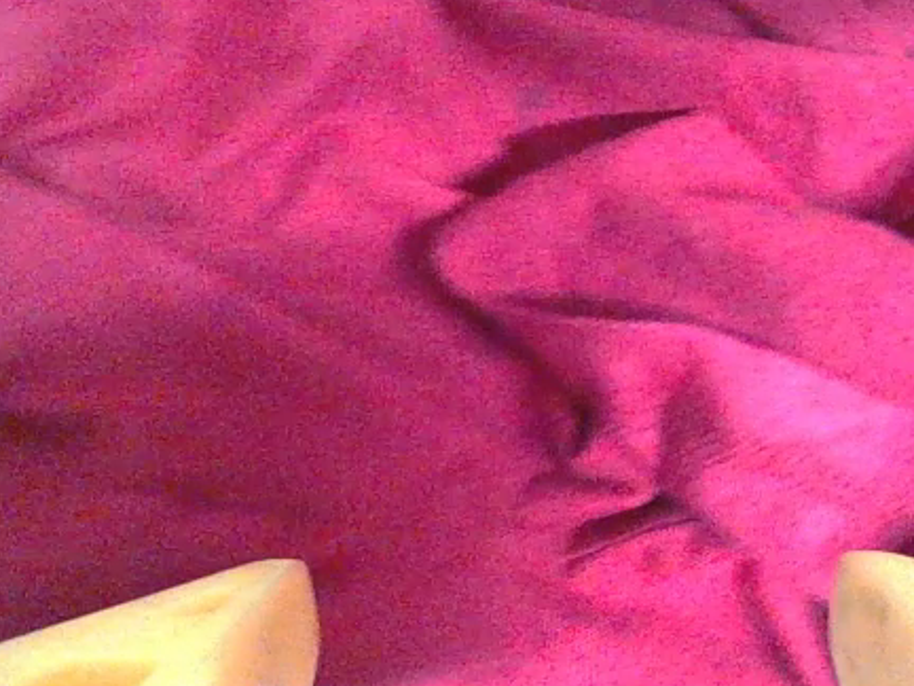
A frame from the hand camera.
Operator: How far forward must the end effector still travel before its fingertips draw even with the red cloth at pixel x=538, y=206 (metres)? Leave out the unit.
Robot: 0.090
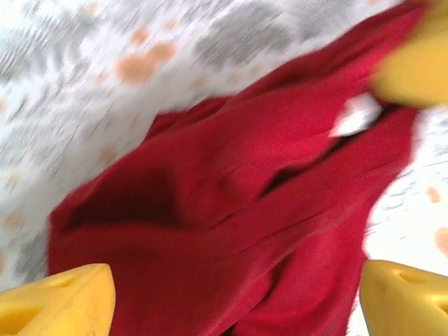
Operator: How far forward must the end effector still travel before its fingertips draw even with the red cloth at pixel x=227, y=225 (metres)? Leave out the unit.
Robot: 0.061
